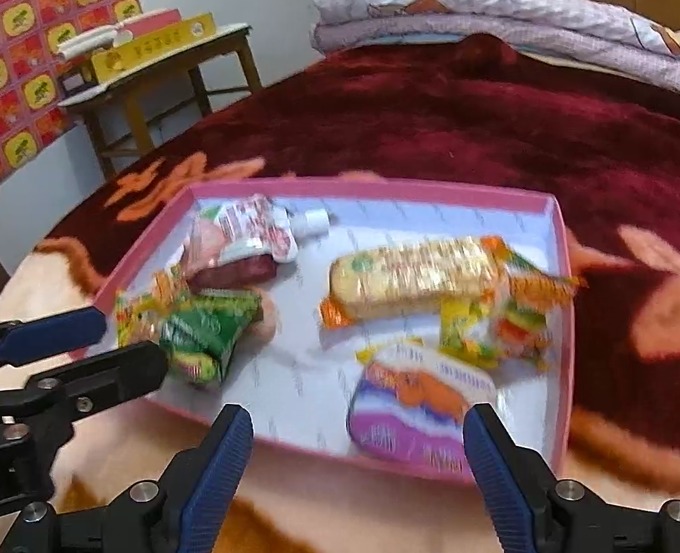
Tell me the distance from the viewpoint to the surface at 46,346. Measure in cm.

14.7

When you look at this picture and think about how far things are from the camera, which would you say is nearer, the purple tin at pixel 419,410 or the pink spouted pouch at pixel 245,236?

purple tin

the surface at 440,206 vs the pink tray at pixel 553,338, which is further away

surface at 440,206

I'm wondering how far the yellow cracker pack at pixel 412,279 is from the green bag at pixel 205,335. Measure in cm.

11.2

